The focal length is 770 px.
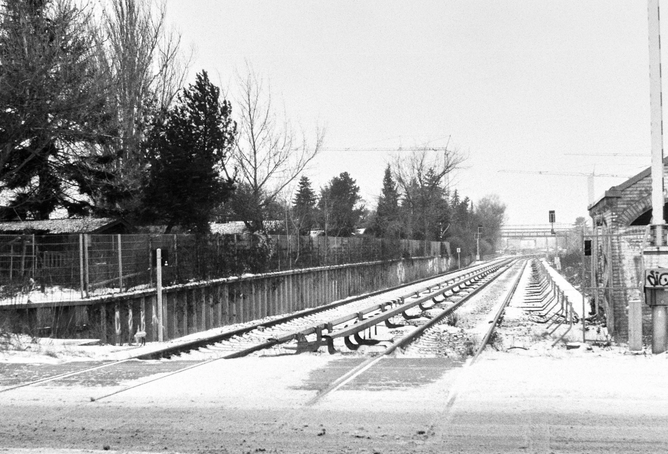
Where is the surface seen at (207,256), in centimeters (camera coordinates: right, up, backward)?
(-372, -86, -2268)

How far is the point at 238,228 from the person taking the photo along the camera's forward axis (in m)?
54.7

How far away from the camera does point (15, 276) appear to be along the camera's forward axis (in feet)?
53.8

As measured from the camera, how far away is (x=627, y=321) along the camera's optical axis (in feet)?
54.5

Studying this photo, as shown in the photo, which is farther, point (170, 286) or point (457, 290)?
point (457, 290)

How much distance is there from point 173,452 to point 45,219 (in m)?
30.4

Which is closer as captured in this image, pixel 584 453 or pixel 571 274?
pixel 584 453

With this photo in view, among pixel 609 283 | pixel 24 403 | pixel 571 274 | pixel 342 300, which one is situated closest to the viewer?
pixel 24 403

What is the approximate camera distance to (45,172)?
28.7 m

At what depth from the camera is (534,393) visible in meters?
8.72

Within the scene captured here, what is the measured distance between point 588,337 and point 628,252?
227 centimetres

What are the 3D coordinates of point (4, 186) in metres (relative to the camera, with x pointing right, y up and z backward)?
(-11.62, 1.43, -27.24)

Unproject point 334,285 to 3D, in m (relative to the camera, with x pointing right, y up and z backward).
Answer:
(0.00, -2.58, -34.08)

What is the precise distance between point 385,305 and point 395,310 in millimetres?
2300

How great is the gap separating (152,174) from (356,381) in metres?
27.4

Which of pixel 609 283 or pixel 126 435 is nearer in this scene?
pixel 126 435

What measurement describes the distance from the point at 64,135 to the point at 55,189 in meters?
5.68

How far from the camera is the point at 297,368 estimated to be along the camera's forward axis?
11.0 metres

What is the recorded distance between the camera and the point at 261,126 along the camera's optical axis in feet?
134

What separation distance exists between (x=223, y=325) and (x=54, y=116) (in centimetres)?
837

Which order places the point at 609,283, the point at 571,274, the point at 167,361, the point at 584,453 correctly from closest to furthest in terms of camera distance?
the point at 584,453 → the point at 167,361 → the point at 609,283 → the point at 571,274

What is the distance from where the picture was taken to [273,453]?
6.33 m

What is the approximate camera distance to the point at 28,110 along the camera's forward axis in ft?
74.2
